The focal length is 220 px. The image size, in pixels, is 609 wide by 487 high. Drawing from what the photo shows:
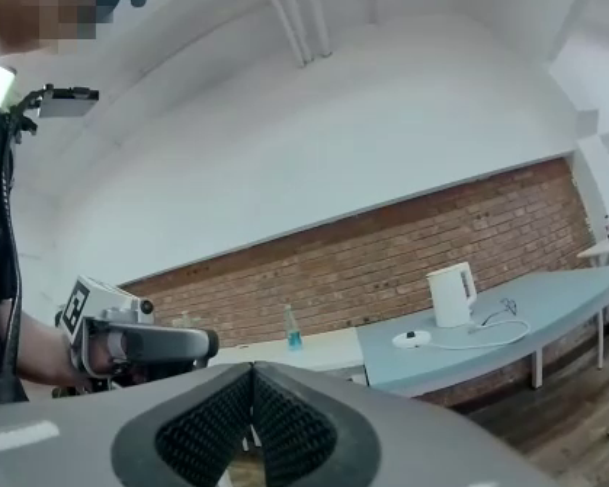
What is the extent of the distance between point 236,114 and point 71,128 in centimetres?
181.9

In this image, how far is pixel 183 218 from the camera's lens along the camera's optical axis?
150.4 cm

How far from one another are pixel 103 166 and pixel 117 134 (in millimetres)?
454

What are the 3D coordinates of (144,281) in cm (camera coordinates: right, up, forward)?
(-140.6, -33.5, 161.6)

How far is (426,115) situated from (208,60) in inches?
70.18

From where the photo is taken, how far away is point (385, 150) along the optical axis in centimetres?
134.0

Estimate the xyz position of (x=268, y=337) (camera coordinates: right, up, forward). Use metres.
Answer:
(-0.223, -0.623, 1.365)

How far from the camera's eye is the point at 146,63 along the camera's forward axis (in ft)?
4.150

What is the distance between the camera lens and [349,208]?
1313 millimetres

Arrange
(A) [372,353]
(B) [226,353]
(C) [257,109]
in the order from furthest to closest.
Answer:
(C) [257,109] > (B) [226,353] > (A) [372,353]

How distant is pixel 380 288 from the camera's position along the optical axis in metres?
1.325

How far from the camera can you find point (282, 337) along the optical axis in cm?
135.2

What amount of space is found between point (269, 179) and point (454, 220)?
121.3 cm

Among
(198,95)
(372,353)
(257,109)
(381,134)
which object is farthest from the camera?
(198,95)

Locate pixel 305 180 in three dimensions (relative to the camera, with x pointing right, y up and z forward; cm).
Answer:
(1.6, 39.5, 138.9)

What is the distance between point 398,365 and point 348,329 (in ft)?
2.252

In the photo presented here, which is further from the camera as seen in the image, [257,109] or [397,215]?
[257,109]

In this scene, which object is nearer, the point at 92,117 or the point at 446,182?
the point at 446,182

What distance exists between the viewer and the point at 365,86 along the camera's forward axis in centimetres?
144.4

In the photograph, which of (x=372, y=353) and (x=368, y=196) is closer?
(x=372, y=353)

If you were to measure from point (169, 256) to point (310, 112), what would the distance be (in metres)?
1.496

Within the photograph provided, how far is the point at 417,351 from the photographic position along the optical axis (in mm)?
673

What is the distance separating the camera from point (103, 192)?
1.780 metres
